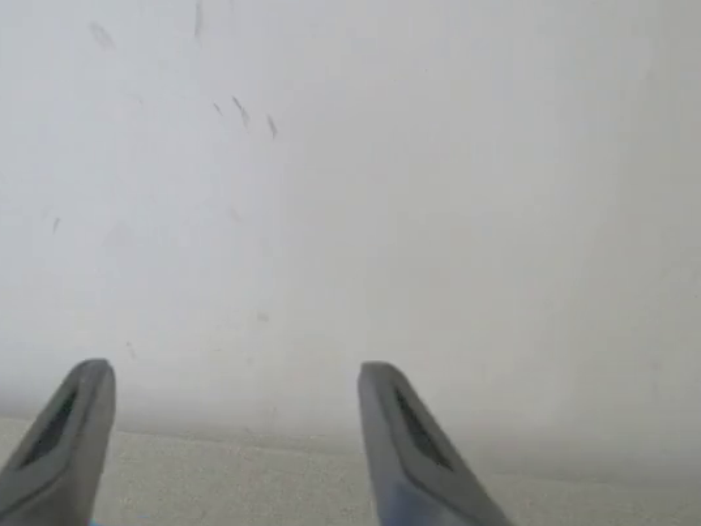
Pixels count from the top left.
Q: How far apart, point to point, are the surface at <93, 273> and the surface at <51, 176>? (in inches)
A: 3 inches.
Q: Which is closer to where the photo was taken from, the surface at <372, 1> or the surface at <558, 222>?
A: The surface at <372, 1>.
Q: Give the depth of the surface at <84, 413> relative to the camera. (in inches)
A: 3 inches.
Q: What depth would a depth sensor at the camera report for the surface at <357, 246>? (in inches)
A: 17 inches.
Q: Report the depth value at the surface at <93, 273>. (in inches)
A: 19 inches.
Q: Depth estimate for the surface at <51, 176>, please. (in inches)
A: 17 inches.
Q: How much distance separates the camera from the surface at <277, 216>? (in inches)
A: 17 inches.
